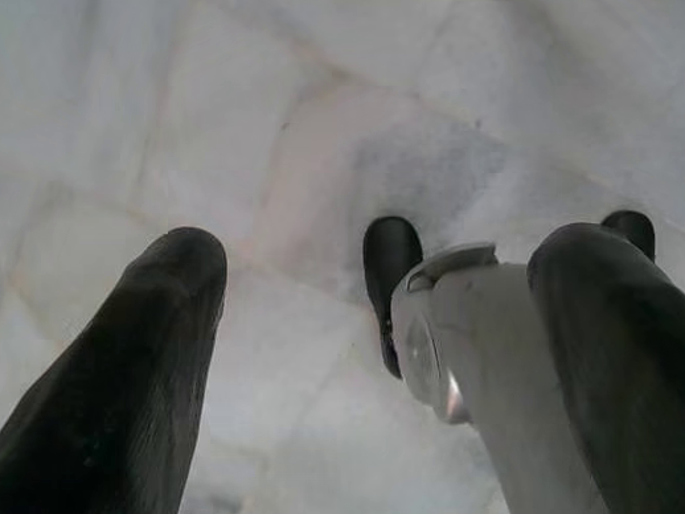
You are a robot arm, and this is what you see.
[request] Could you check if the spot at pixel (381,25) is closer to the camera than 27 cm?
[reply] no
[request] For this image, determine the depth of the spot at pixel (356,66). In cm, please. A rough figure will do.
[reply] 58 cm
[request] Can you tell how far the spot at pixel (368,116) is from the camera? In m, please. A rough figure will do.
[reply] 0.59 m
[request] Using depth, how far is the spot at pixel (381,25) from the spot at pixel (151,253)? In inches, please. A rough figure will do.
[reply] 22 in
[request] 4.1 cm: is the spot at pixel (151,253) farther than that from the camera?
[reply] yes
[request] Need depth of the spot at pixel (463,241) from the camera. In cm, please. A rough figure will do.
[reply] 62 cm
